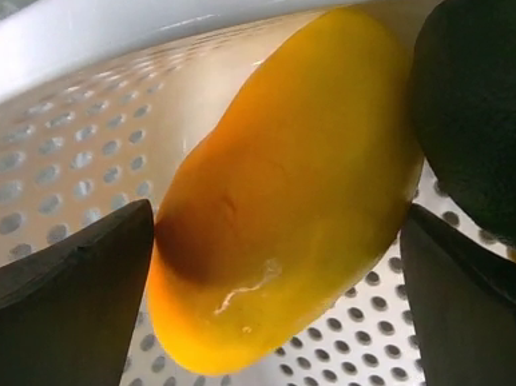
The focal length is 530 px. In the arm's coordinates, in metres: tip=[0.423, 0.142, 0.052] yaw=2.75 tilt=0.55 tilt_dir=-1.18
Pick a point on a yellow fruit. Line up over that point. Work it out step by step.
Yellow fruit: at (286, 203)
Going straight down, the gripper lands at: (273, 215)
Offset right in the picture ~ 0.015 m
Offset up in the picture ~ 0.022 m
Picture right, in the arm's axes = (cos(yaw), sin(yaw)) = (cos(2.75), sin(2.75)) = (-0.924, 0.382)
Picture up, in the arm's axes = (-sin(yaw), cos(yaw)) = (-0.382, -0.924)
Move = offset right * picture right + offset up * picture up = 0.015 * (-0.924, 0.382) + 0.022 * (-0.382, -0.924) = (-0.022, -0.015) m
New position = tip + move = (0.423, 0.142) + (-0.022, -0.015) = (0.401, 0.127) m
Distance to move = sqrt((-0.022)**2 + (-0.015)**2) = 0.027 m
Lined up before moving (within 0.02 m)? 0.027 >= 0.02, so no
